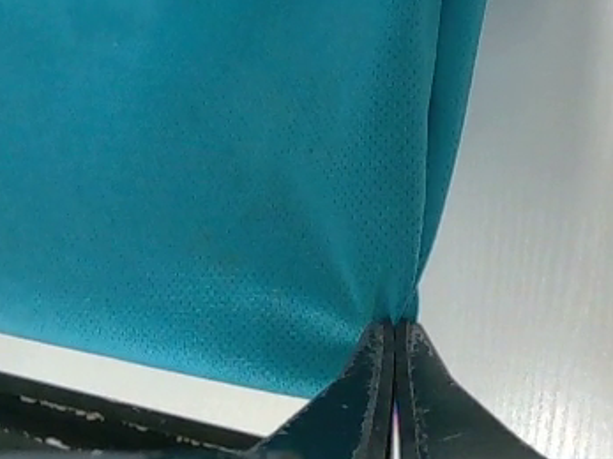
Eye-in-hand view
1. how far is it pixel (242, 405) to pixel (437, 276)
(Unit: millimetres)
111
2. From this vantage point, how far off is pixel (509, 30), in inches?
7.6
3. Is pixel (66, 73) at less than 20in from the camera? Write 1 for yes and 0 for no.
1
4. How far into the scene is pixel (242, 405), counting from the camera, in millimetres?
295
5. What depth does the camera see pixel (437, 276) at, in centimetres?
23.1
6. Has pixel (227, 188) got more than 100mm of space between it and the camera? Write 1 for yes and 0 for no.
1
